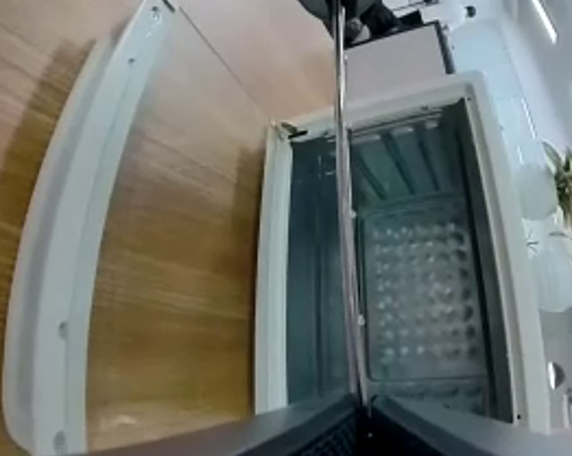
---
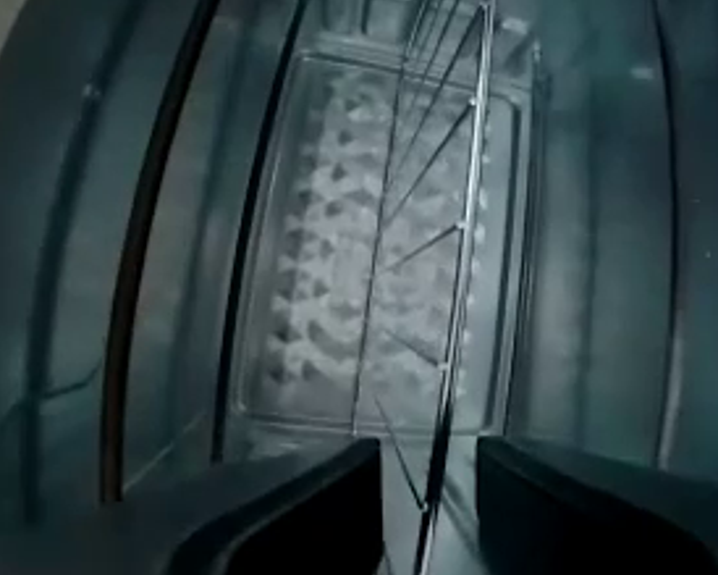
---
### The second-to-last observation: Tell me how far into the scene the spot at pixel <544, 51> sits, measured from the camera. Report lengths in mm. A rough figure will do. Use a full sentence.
Measured from the camera, the spot at pixel <544, 51> is 4213mm away.

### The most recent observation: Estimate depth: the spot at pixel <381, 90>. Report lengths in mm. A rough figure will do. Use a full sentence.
Looking through the camera, the spot at pixel <381, 90> is about 302mm away.

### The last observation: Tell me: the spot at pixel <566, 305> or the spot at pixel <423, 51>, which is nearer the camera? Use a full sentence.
Checking the spot at pixel <566, 305> against the spot at pixel <423, 51>, the one with less depth is the spot at pixel <566, 305>.

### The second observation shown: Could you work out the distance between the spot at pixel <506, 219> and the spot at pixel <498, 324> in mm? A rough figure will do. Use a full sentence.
Going straight from the spot at pixel <506, 219> to the spot at pixel <498, 324> covers 85mm.

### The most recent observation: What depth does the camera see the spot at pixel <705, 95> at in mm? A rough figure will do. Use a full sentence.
Looking through the camera, the spot at pixel <705, 95> is about 117mm away.

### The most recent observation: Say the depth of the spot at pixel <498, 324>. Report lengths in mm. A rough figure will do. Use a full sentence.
The camera sees the spot at pixel <498, 324> at a depth of 298mm.

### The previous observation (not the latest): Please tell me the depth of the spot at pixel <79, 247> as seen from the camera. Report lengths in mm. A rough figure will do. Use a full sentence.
The distance between the lens and the spot at pixel <79, 247> is 164mm.

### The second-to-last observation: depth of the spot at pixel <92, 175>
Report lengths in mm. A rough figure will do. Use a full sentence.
In camera coordinates, the spot at pixel <92, 175> has a depth of 180mm.

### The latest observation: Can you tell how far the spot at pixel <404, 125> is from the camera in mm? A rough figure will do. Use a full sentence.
The spot at pixel <404, 125> sits 302mm from the camera.

